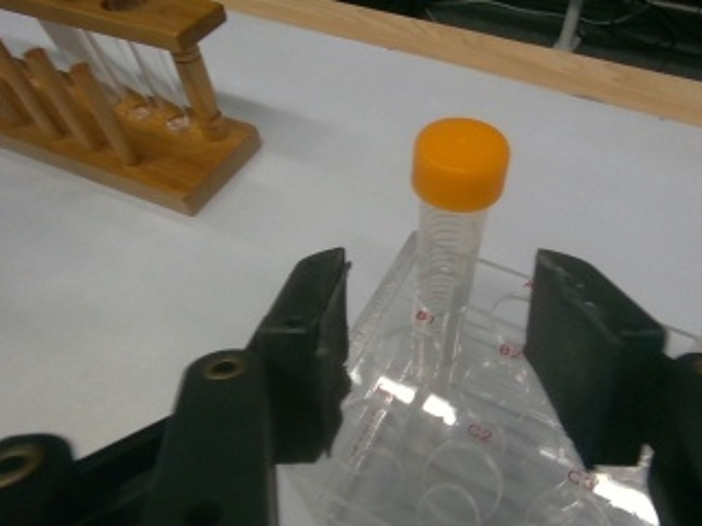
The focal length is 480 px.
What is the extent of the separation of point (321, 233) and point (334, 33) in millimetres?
264

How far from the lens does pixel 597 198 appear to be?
25.3 centimetres

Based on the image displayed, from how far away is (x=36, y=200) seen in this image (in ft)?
0.932

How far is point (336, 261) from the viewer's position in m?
0.097

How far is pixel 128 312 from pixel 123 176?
83mm

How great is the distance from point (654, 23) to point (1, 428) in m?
2.079

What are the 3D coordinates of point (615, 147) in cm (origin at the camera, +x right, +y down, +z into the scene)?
(16.2, -7.1, 27.9)

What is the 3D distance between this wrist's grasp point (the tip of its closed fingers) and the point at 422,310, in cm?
2.6

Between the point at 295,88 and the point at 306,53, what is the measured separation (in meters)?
0.049

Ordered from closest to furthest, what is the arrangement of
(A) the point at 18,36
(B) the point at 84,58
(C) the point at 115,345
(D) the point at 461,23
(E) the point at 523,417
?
(E) the point at 523,417, (C) the point at 115,345, (B) the point at 84,58, (A) the point at 18,36, (D) the point at 461,23

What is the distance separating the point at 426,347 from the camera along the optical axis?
13.3cm

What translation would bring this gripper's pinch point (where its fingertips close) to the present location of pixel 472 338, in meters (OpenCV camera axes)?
(0.016, 0.015, 0.021)

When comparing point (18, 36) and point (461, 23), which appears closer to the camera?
point (18, 36)

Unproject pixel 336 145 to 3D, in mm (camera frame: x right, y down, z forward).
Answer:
(-8, -73, 297)

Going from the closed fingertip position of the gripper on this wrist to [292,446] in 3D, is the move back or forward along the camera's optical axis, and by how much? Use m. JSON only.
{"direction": "back", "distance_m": 0.033}

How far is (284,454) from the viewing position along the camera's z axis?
7.9cm

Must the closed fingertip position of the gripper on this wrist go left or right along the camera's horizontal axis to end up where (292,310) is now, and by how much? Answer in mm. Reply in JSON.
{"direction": "left", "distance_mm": 28}

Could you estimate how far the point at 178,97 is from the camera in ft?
0.941

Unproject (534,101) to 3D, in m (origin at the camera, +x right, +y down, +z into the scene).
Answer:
(0.125, -0.110, 0.314)

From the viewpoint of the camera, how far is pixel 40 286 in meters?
0.244

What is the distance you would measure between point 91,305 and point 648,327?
9.24 inches

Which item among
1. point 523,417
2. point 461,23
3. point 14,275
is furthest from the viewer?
point 461,23

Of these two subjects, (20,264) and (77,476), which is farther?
(20,264)

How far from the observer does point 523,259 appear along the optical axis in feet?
0.757

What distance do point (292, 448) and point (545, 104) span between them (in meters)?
0.306

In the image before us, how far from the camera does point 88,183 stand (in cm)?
29.0

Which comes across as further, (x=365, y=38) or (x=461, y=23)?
(x=461, y=23)
